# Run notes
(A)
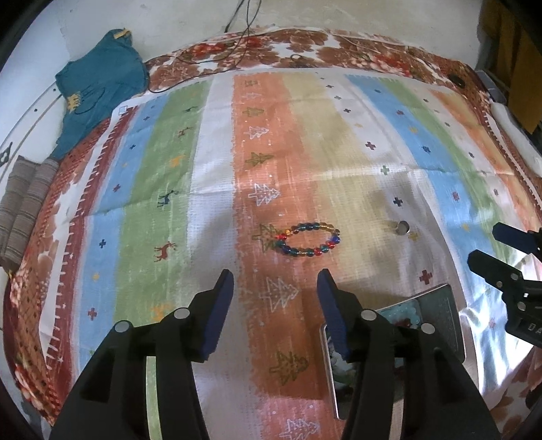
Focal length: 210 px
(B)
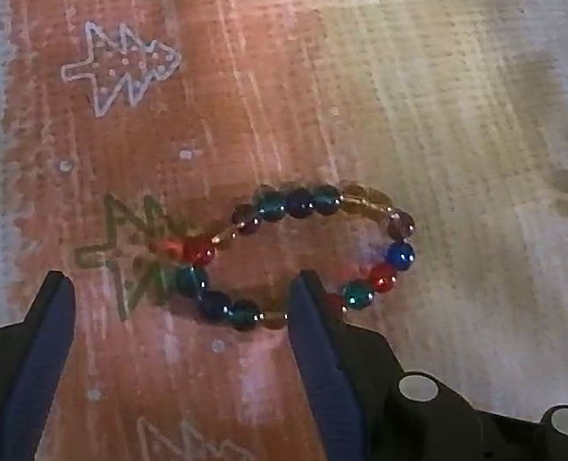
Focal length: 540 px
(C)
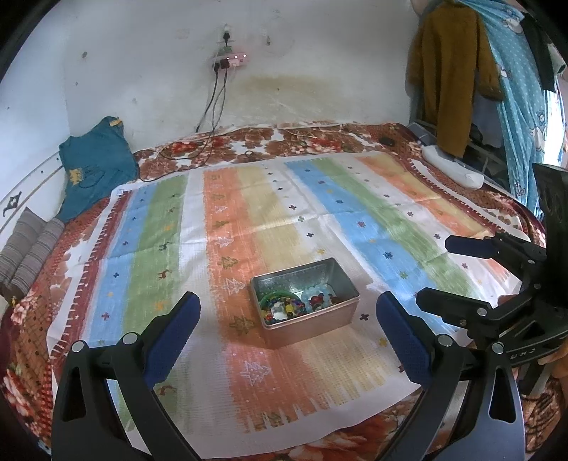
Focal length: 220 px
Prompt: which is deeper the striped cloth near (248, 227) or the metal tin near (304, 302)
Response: The striped cloth

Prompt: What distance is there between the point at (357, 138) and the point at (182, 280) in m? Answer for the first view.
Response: 0.352 meters

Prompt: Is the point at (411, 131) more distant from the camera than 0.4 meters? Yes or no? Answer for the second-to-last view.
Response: No

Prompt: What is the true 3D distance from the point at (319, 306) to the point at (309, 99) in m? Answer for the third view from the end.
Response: 0.403 meters

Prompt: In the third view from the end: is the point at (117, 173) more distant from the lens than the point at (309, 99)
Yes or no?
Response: No

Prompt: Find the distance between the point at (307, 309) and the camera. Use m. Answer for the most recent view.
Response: 0.332 meters

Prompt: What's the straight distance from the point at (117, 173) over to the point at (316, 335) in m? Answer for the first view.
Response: 0.440 meters

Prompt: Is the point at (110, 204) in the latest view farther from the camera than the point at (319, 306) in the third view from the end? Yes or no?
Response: Yes

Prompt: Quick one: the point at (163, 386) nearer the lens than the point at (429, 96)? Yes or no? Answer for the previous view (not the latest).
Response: Yes

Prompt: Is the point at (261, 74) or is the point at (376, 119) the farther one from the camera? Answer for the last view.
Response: The point at (376, 119)

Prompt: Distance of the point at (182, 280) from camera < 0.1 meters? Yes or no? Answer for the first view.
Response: No

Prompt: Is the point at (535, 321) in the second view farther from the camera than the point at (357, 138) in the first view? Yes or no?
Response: No

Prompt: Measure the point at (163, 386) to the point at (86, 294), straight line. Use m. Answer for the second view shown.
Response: 0.036 meters

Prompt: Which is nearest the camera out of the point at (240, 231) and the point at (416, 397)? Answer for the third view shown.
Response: The point at (416, 397)

